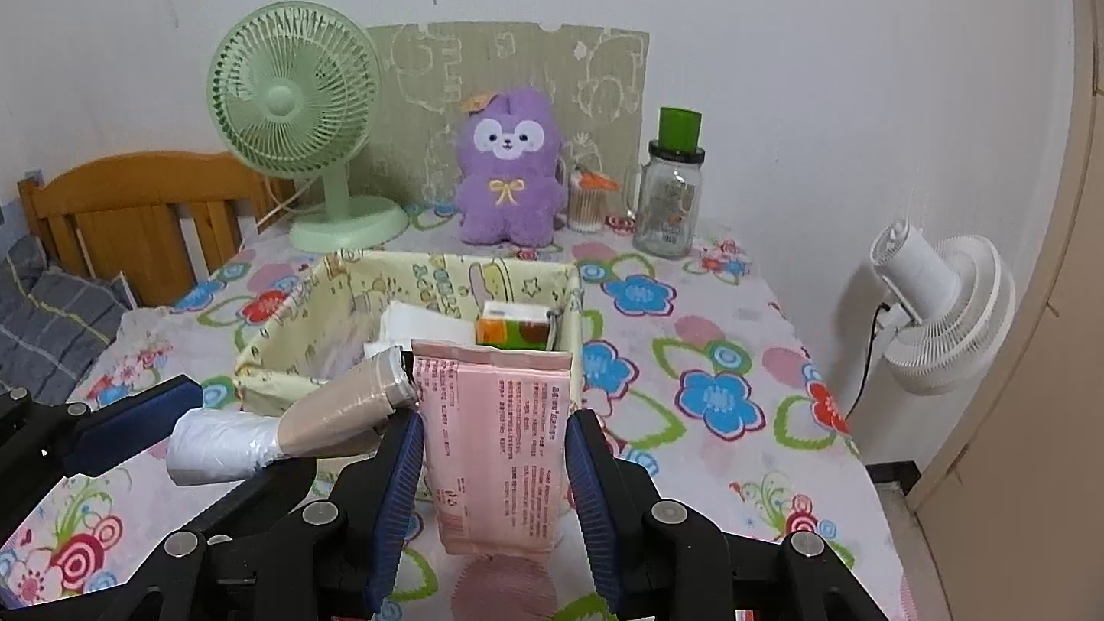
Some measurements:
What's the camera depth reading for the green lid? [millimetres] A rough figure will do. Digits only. 496
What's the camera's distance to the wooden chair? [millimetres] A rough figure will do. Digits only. 771
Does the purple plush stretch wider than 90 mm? Yes.
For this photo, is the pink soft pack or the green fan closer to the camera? pink soft pack
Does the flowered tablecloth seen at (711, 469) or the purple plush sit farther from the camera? purple plush
